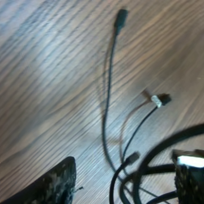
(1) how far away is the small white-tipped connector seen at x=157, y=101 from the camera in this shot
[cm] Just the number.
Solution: 29.1
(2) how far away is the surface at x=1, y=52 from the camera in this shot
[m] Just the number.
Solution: 0.210
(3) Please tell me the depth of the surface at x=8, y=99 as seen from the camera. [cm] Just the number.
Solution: 22.2
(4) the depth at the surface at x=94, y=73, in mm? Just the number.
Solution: 249
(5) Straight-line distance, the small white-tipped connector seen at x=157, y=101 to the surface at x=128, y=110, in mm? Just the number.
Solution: 53
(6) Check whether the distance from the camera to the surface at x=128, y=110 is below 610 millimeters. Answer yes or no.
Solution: yes
